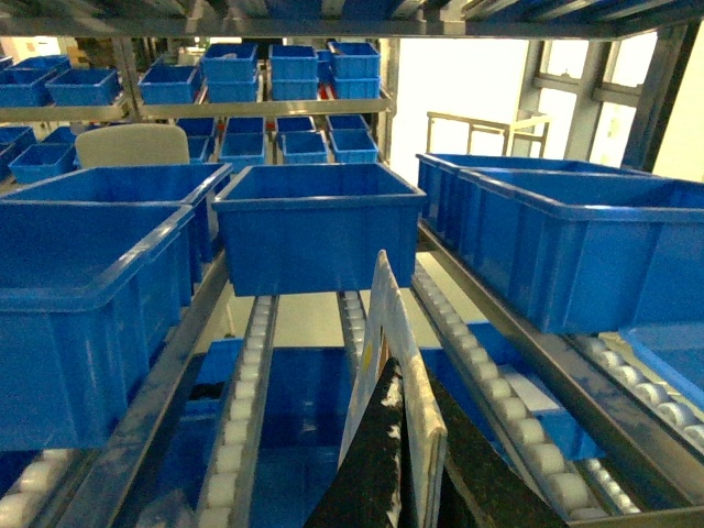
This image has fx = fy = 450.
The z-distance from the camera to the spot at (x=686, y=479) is 367 millimeters.
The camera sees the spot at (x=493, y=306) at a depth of 686 millimeters.
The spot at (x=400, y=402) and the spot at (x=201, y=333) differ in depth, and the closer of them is the spot at (x=400, y=402).
